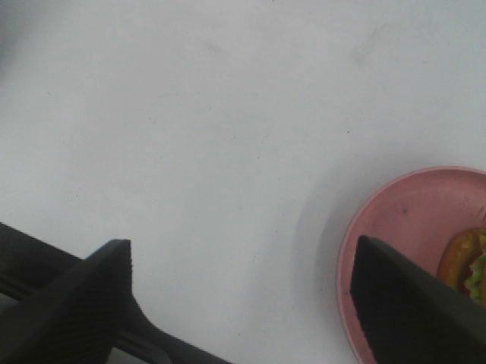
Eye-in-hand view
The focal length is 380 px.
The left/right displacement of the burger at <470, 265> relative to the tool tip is 6.7in to the right.
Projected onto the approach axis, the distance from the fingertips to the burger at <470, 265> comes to 5.2in.
